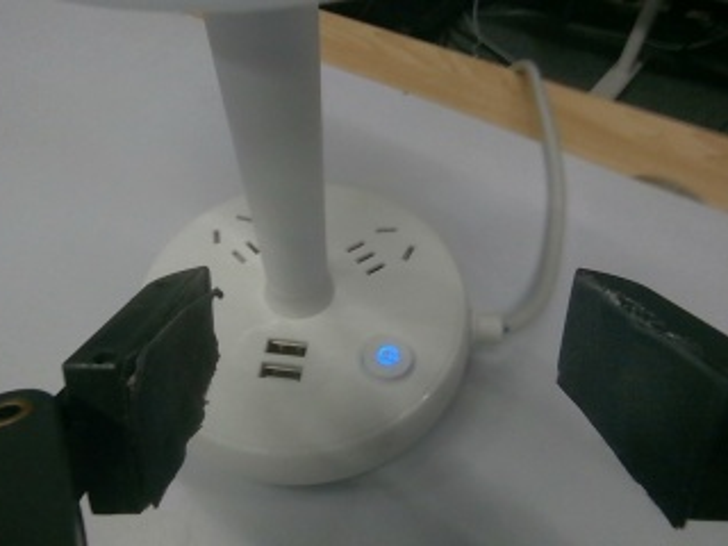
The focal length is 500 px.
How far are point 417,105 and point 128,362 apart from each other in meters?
0.266

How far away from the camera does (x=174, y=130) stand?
27.9cm

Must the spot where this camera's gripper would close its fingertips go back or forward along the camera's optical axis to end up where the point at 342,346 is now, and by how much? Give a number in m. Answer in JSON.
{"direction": "forward", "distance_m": 0.046}

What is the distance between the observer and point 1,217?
0.765 feet

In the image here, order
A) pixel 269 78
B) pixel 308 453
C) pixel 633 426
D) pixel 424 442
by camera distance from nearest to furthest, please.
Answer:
pixel 633 426 < pixel 269 78 < pixel 308 453 < pixel 424 442

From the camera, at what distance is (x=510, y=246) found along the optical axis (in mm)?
228

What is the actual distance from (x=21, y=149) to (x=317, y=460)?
0.250 m

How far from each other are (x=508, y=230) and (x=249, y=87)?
0.161 m

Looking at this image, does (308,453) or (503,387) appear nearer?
(308,453)

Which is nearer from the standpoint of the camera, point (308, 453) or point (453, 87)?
point (308, 453)

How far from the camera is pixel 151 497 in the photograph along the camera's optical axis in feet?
0.223

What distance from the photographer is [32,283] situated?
0.208 meters

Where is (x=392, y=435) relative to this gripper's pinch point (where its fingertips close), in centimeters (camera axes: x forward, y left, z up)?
(3.3, -0.5, -4.1)

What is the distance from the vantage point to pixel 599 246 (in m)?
0.229

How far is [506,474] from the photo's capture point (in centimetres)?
16.5

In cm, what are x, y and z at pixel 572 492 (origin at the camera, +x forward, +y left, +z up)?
(16.2, -6.7, -7.1)

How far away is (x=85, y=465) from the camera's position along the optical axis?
0.213 feet

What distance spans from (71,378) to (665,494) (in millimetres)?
84

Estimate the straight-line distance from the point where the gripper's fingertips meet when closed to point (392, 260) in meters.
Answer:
0.070

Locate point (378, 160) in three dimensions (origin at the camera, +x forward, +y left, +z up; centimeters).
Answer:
(26.4, -0.7, 6.0)

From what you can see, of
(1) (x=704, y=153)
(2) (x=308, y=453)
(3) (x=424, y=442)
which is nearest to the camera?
(2) (x=308, y=453)

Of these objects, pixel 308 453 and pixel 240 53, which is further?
pixel 308 453

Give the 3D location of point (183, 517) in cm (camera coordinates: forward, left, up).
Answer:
(15.3, 5.7, -7.7)

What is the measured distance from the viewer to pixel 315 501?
15.8 cm

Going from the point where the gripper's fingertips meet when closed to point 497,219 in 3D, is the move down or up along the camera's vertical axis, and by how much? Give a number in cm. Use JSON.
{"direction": "up", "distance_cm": 3.2}

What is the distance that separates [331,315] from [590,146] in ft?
0.747

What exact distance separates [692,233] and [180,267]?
0.749 ft
